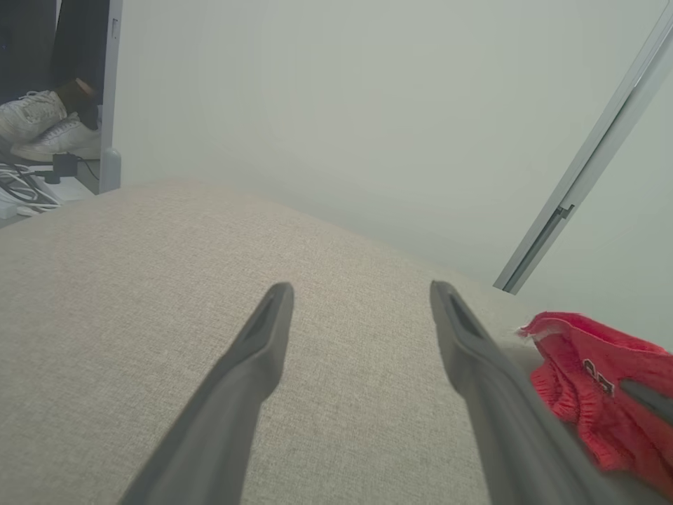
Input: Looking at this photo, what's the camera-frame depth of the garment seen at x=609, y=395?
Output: Roughly 10.3 inches.
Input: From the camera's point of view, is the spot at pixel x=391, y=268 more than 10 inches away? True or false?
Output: True.
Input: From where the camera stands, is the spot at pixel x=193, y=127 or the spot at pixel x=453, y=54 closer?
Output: The spot at pixel x=453, y=54.
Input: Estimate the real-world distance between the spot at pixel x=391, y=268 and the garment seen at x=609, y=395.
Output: Roughly 10.3 inches.
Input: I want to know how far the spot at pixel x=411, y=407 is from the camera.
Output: Roughly 9.8 inches.
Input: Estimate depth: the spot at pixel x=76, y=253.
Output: Roughly 11.8 inches.
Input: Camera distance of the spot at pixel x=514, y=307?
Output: Roughly 18.1 inches.
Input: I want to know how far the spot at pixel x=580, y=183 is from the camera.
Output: Roughly 28.2 inches.
